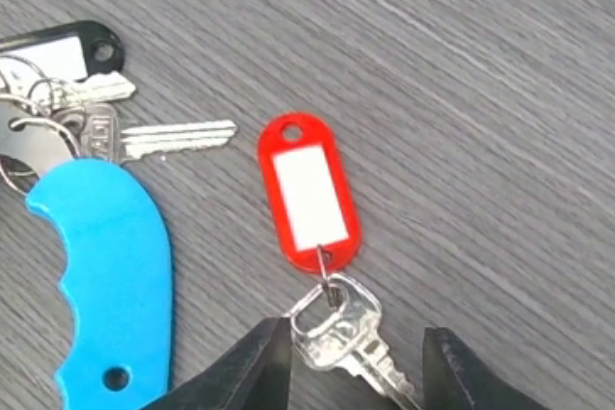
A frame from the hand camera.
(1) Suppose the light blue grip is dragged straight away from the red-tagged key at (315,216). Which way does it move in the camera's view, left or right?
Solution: left
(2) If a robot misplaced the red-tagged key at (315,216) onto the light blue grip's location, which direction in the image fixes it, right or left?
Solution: right
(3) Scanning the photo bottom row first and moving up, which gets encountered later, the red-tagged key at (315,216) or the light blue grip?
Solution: the red-tagged key
